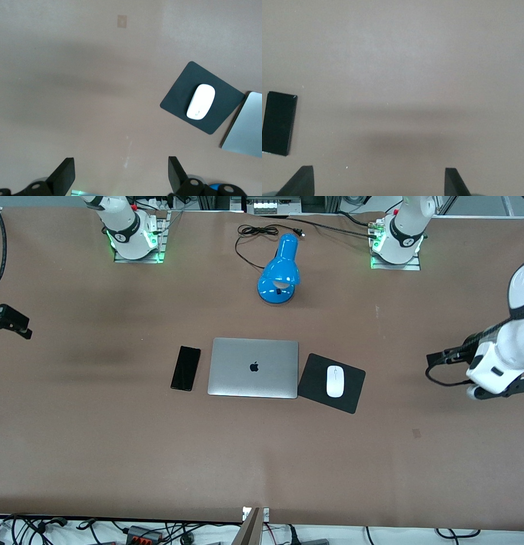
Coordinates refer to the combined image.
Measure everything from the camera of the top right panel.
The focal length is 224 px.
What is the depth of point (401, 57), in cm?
55.2
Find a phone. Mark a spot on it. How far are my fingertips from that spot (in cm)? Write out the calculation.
Where the fingertips would meet: pixel (381, 172), depth ≈ 16.4 cm
Phone: pixel (277, 123), depth ≈ 55.3 cm
Ahead = object depth - fingertip depth = 55.3 - 16.4 = 38.9 cm
Right of the fingertips ≈ -28.6 cm
Down from the fingertips ≈ 1.9 cm
Straight-line distance = sqrt(ahead^2 + right^2 + down^2) = sqrt(38.9^2 + (-28.6)^2 + 1.9^2) = 48.3 cm
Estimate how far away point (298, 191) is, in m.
0.126
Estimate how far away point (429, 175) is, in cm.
57.6
